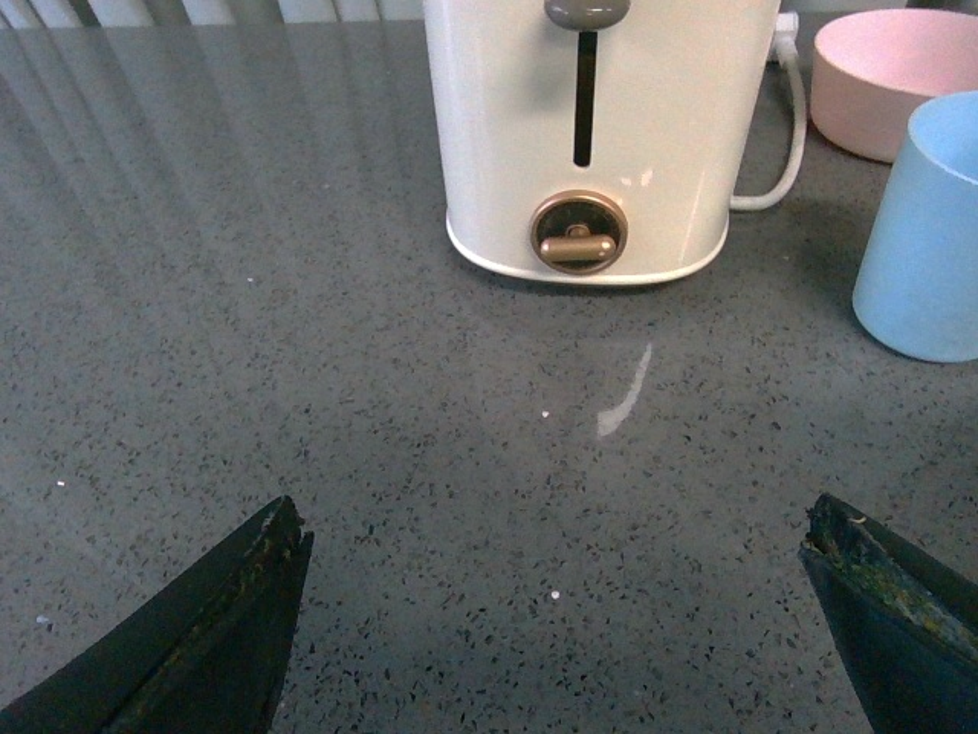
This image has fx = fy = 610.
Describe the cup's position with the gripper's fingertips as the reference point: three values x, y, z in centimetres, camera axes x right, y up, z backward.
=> (15.5, 5.1, -13.1)
